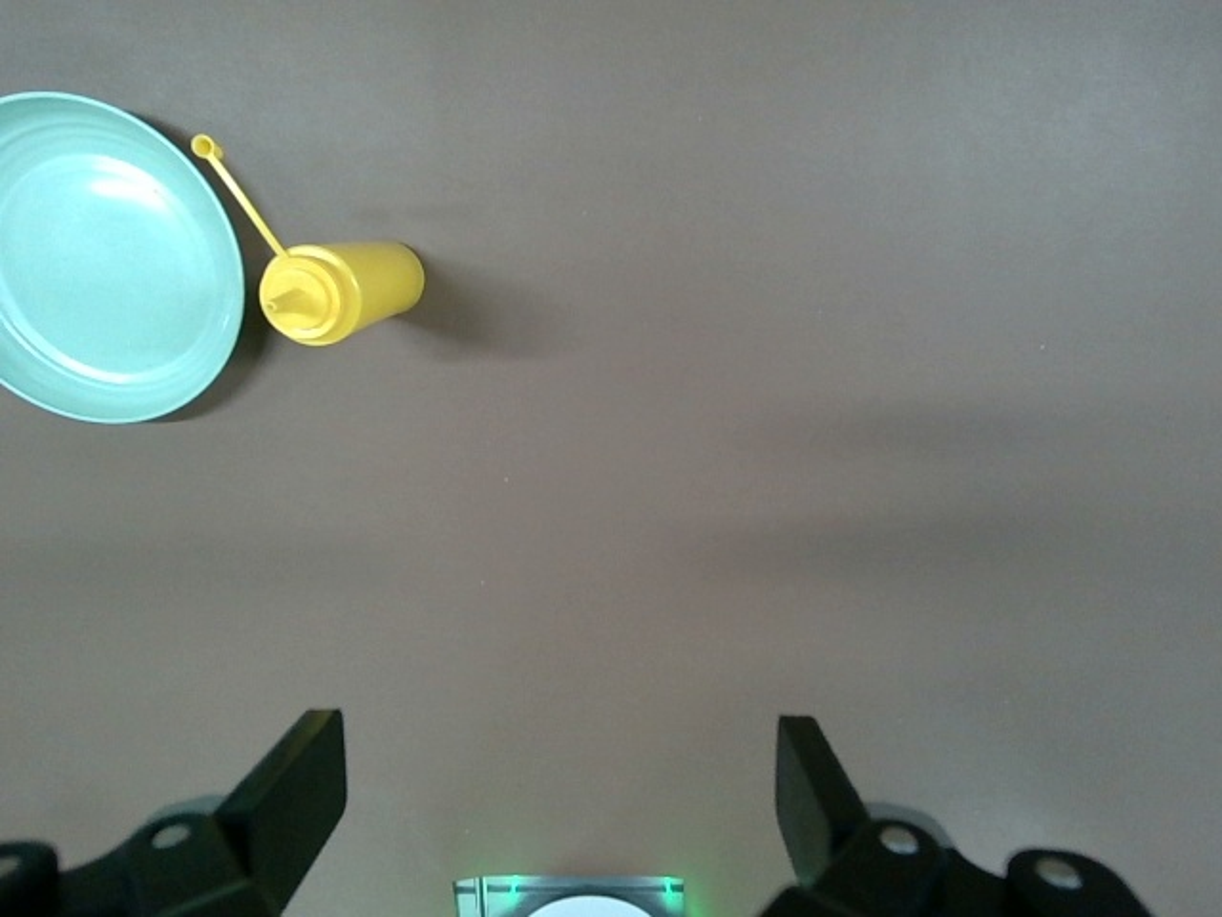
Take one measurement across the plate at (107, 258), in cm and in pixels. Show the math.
True span ≈ 19.2 cm
Edges: (122, 111), (122, 423)
Span in the image = 423 - 111 = 312 px
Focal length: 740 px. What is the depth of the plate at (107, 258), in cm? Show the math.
Distance from the camera = focal length * true span / span in the image = 740 * 19.2 / 312 = 45.5 cm
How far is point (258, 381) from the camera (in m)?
0.503
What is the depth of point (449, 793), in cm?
60.6
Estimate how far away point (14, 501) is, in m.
0.528
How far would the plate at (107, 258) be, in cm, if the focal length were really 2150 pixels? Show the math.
Distance from the camera = focal length * true span / span in the image = 2150 * 19.2 / 312 = 132.3 cm
